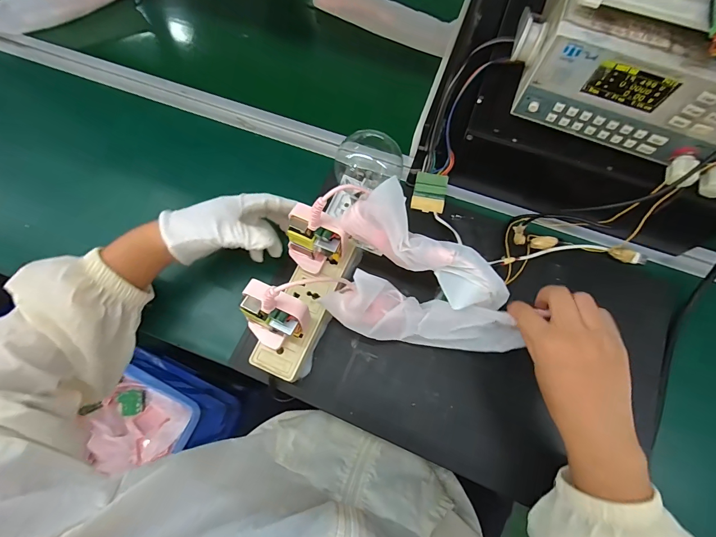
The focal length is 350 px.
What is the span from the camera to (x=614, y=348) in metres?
0.289

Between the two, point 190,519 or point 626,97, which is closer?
point 190,519

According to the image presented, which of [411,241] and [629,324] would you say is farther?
[629,324]

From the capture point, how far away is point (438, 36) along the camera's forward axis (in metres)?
0.539

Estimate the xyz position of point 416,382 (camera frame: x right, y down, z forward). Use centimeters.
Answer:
(6.4, 12.3, 37.7)

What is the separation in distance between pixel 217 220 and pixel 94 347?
0.573ft

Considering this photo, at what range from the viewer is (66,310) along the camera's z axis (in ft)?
1.014

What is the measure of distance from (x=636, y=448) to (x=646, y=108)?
0.290 m

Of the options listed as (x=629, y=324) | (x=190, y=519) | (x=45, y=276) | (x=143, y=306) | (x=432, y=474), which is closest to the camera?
(x=190, y=519)

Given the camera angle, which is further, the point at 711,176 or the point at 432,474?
the point at 432,474

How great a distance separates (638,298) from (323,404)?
1.302 feet

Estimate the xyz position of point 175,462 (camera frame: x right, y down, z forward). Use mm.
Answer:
(-167, 177, 318)

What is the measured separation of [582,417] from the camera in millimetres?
282

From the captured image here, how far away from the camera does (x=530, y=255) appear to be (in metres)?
0.416

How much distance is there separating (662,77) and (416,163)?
251mm

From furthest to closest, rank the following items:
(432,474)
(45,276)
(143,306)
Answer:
(432,474) → (143,306) → (45,276)

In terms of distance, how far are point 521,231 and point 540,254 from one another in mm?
57

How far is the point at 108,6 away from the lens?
573 mm

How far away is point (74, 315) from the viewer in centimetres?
31.5

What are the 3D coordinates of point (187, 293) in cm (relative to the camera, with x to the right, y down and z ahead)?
(-22.0, 3.2, 45.0)

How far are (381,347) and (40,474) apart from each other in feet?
0.993

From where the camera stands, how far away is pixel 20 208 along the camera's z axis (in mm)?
485

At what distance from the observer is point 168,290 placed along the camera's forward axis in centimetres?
45.7
